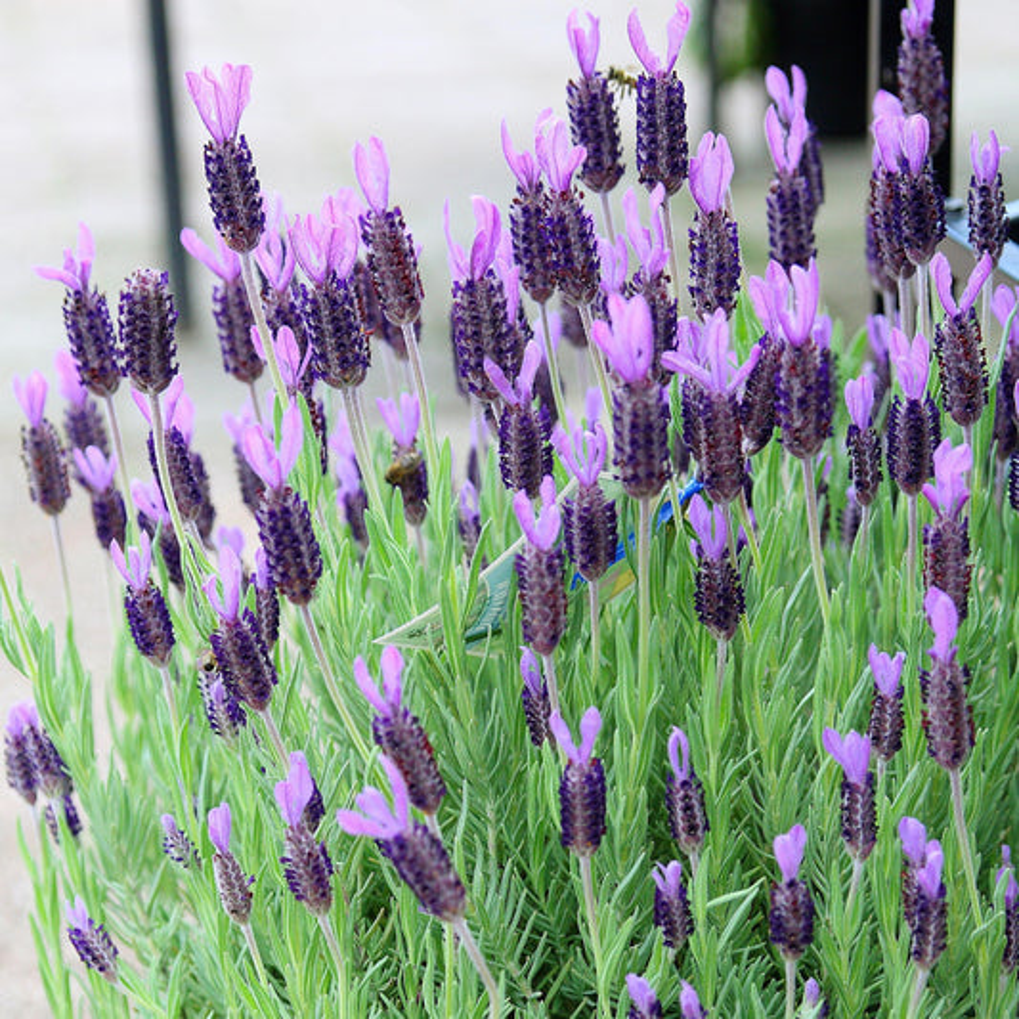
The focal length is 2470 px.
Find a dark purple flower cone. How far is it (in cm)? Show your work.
Position in the image: (148, 331)
Endpoints: (146, 270), (151, 394)
Size in pixels = √((151 − 146)² + (394 − 270)²) = 124 px
Actual size ≈ 2.7 cm
Distance from the camera = focal length × actual size / size in pixels = 2470 × 2.7 / 124 = 53.8 cm
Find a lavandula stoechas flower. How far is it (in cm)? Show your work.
Position in the image: (283, 511)
Endpoints: (283, 411), (299, 605)
Size in pixels = √((299 − 283)² + (605 − 411)²) = 195 px
Actual size ≈ 3.9 cm
Distance from the camera = focal length × actual size / size in pixels = 2470 × 3.9 / 195 = 49.4 cm
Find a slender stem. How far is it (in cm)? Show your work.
Position in the image: (815, 536)
Endpoints: (805, 457), (826, 628)
Size in pixels = √((826 − 805)² + (628 − 457)²) = 172 px
Actual size ≈ 3.8 cm
Distance from the camera = focal length × actual size / size in pixels = 2470 × 3.8 / 172 = 54.6 cm
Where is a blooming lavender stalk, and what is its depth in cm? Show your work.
Position in the image: (855, 802)
Endpoints: (849, 731), (851, 914)
Size in pixels = √((851 − 849)² + (914 − 731)²) = 183 px
Actual size ≈ 3.8 cm
Distance from the camera = focal length × actual size / size in pixels = 2470 × 3.8 / 183 = 51.3 cm
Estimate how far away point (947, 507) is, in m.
0.507
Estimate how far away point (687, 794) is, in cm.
52.5
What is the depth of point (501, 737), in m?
0.583
